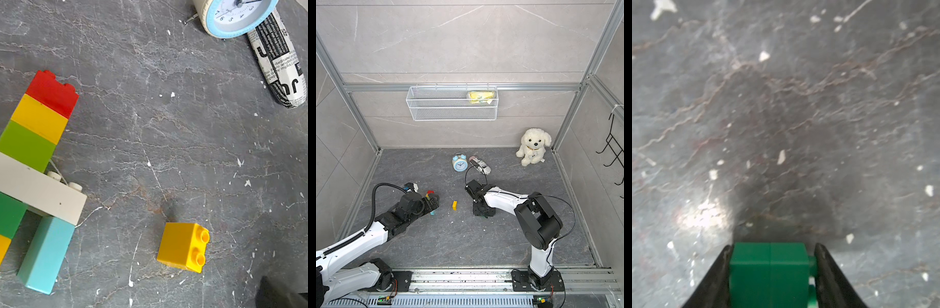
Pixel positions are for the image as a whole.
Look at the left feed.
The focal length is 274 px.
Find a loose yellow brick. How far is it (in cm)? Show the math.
Pixel: (181, 247)
Endpoints: (161, 240), (205, 250)
Apparent size = √((205 − 161)² + (250 − 240)²) = 45 px
Physical size ≈ 3.8 cm
Depth = focal length × physical size ÷ apparent size = 274 × 3.8 ÷ 45 = 23.1 cm
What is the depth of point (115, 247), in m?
0.217
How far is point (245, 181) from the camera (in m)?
0.315
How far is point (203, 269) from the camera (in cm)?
25.7
